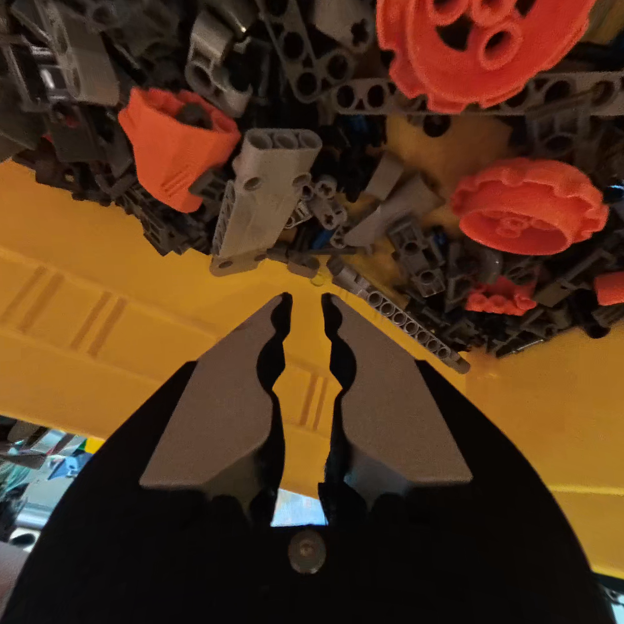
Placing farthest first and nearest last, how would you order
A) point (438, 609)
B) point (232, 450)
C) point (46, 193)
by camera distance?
point (46, 193)
point (232, 450)
point (438, 609)

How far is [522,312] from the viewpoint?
135 mm

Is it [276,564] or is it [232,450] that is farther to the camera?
[232,450]

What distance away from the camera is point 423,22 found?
0.212 feet

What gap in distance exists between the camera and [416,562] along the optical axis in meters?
0.047

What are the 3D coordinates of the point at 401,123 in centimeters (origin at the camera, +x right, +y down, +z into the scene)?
(2.7, -5.6, 10.1)

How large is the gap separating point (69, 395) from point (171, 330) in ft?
0.134

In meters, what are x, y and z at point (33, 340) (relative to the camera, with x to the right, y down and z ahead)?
(-0.099, 0.011, 0.114)

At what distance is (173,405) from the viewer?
80mm

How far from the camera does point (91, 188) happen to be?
126 mm

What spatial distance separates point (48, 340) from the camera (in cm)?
11.6

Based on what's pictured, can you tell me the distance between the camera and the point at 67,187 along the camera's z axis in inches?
4.94

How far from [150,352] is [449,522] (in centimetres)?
11.6

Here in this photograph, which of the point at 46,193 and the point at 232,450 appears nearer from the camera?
the point at 232,450

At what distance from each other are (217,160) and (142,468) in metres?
0.083

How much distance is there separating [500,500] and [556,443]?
0.325 ft

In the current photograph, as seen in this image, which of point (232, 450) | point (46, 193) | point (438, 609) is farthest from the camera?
point (46, 193)

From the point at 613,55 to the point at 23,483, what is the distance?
107.1cm

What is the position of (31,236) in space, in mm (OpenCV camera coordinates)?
(-106, -28, 124)

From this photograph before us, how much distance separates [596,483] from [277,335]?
5.02 inches

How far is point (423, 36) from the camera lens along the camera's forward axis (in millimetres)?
66

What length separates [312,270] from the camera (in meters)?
0.157
